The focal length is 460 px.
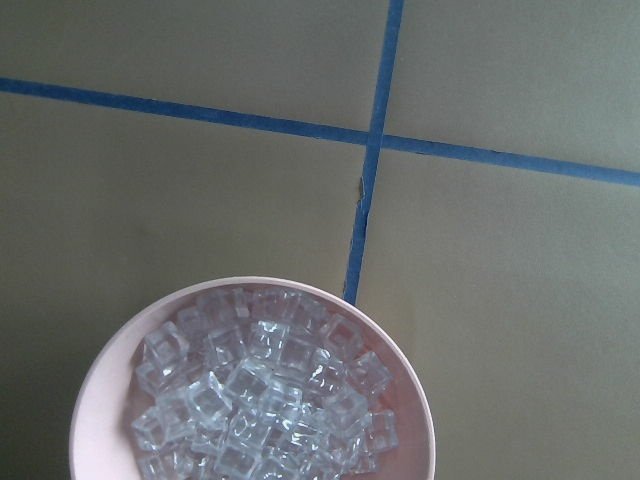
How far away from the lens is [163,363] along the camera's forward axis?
0.951 ft

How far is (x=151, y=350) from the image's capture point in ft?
0.949

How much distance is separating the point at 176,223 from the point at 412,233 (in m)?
0.176

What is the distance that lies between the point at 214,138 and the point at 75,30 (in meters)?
0.127

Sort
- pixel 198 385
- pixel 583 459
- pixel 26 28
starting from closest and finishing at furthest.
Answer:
pixel 198 385, pixel 26 28, pixel 583 459

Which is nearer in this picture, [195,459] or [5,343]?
[195,459]

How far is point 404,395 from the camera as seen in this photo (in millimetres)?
285

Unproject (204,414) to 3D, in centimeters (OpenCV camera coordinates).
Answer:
(-7.3, 11.0, 28.9)

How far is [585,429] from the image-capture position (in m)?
0.355

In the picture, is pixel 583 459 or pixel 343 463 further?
pixel 583 459

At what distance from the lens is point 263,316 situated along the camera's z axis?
0.288m

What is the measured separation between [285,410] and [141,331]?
100mm

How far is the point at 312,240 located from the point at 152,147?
0.136 meters

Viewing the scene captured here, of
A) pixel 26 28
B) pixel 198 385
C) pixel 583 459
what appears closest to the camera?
pixel 198 385

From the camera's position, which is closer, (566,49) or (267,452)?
(267,452)

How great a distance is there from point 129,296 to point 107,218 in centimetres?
6.0

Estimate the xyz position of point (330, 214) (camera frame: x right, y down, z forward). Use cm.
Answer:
(0.7, -1.8, 34.4)

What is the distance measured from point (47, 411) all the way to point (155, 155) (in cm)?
21.3

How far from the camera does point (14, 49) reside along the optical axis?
0.336 metres

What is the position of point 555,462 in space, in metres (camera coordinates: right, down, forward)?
(0.181, 0.174, 0.357)

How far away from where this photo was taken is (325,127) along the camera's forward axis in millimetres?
339

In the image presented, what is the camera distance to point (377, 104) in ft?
1.110

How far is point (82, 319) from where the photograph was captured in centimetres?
34.8
